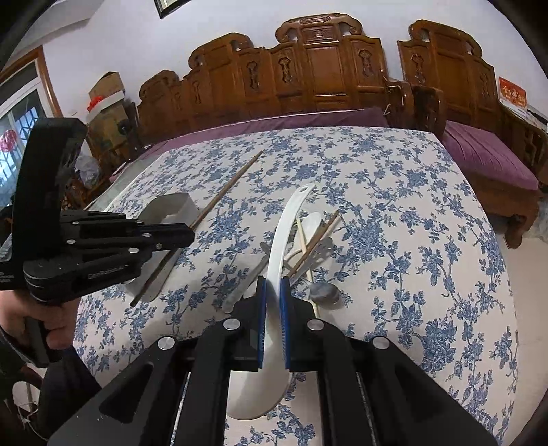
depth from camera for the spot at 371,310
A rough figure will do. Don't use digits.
eight inches
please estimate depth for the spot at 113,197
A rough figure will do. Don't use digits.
twenty-seven inches
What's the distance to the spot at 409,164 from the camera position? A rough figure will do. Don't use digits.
fifteen inches
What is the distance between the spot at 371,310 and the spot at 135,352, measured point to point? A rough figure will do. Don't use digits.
thirteen inches
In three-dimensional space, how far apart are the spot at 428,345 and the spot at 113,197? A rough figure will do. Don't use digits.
forty-one inches
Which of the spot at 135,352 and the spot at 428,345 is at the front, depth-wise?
the spot at 428,345
